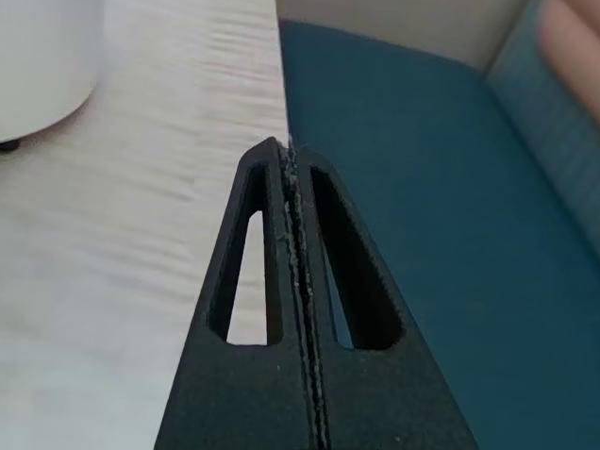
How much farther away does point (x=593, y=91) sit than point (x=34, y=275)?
30 inches
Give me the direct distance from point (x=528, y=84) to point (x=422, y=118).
10 inches
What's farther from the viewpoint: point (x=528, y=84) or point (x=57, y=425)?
point (x=528, y=84)
